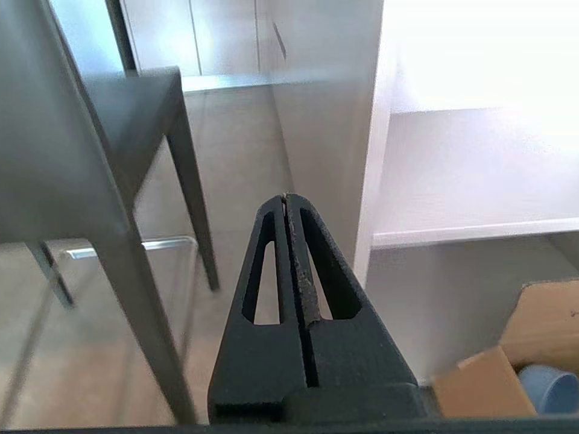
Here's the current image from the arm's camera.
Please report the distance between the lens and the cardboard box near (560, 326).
About 603mm.
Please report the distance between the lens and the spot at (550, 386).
About 589mm.
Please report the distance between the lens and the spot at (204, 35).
About 1944mm.
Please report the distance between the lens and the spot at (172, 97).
About 586mm.
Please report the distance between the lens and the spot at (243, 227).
About 1194mm.
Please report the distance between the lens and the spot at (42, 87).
About 271mm.
